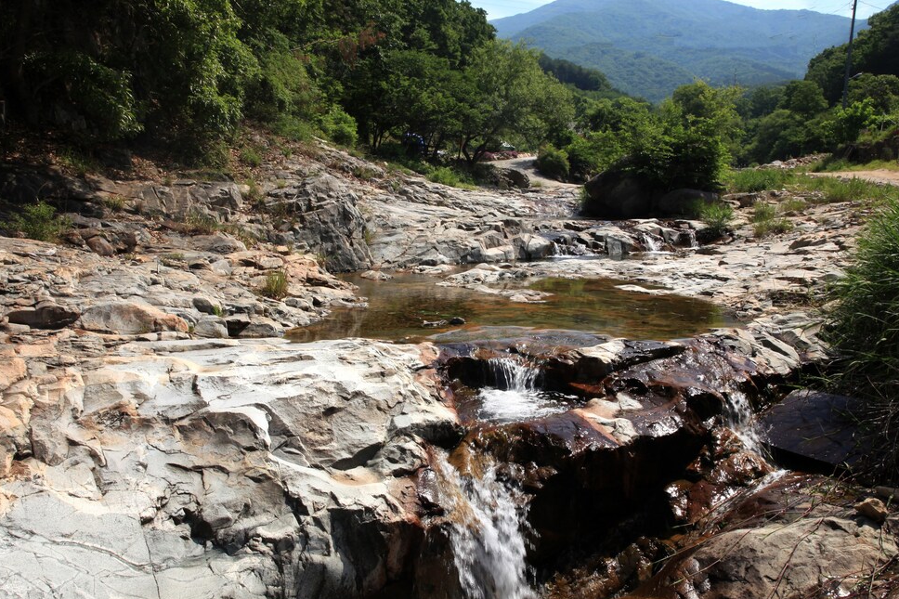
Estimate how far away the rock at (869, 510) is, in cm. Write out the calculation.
Endpoints: (856, 503), (886, 518)
Actual size ≈ 22.6 cm
Size in the image = sqrt((886 - 856)^2 + (518 - 503)^2) = 34 px
Focal length ≈ 580 px
Depth = focal length * actual size / size in the image = 580 * 22.6 / 34 = 385.5 cm
